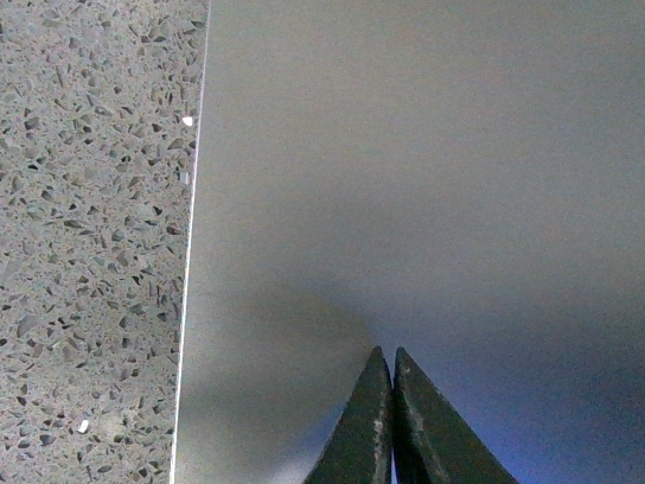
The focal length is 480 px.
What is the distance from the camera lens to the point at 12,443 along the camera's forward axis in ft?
0.348

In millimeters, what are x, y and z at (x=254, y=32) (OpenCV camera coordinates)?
(-16, -48, 112)

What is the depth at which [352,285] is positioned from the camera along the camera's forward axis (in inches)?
4.10

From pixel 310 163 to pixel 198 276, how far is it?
3.6cm

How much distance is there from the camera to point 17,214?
10.8 cm

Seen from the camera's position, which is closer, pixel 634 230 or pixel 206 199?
pixel 206 199

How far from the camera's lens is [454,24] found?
11.8 centimetres

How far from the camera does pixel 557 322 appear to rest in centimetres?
11.8

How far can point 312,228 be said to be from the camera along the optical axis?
104 mm

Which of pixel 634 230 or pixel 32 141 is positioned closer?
pixel 32 141

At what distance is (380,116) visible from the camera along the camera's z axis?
109 mm

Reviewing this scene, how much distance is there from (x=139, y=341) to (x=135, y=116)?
53mm

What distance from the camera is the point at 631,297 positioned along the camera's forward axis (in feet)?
0.420

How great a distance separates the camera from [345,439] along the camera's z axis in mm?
68

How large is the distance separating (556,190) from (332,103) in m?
0.063

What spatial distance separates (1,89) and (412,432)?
112mm

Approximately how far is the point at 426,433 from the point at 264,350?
0.144 feet

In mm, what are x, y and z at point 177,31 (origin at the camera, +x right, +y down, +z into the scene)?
(-35, -51, 117)

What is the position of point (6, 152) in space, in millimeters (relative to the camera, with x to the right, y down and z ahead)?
(-70, -20, 108)

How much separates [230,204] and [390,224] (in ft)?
0.119
